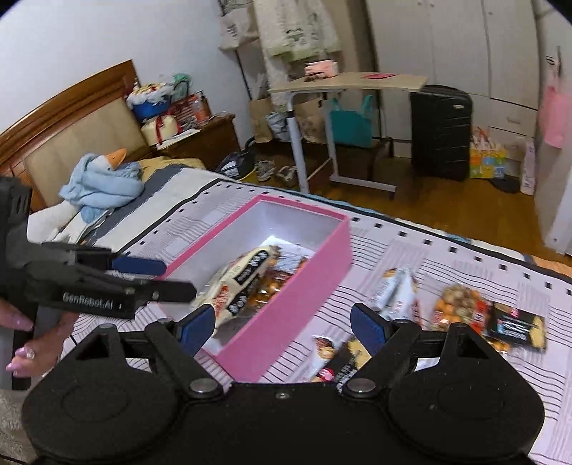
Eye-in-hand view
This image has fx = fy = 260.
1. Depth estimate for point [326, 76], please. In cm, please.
93.5 centimeters
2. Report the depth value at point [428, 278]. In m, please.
0.399 meters
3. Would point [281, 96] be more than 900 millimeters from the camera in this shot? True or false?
True
